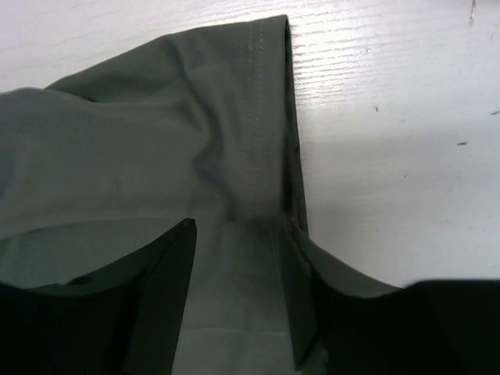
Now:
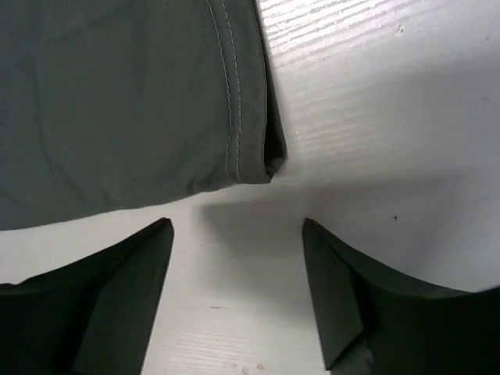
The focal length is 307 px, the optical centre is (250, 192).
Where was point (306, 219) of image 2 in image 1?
moved
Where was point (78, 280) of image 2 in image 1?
on the gripper
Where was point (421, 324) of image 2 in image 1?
on the gripper
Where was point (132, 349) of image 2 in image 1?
on the gripper
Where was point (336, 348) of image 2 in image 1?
on the gripper
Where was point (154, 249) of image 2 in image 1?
on the gripper
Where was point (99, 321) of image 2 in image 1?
on the gripper
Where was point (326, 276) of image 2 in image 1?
on the gripper
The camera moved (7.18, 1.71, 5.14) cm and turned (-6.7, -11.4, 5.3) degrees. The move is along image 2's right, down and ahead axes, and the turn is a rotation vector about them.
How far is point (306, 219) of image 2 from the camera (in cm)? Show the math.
Same point in image 1: it moved, so can't triangulate
Depth by eye ≈ 14.4 cm
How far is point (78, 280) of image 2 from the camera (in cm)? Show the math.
Same point in image 1: it moves with the camera, so can't triangulate
Depth by eye ≈ 7.5 cm
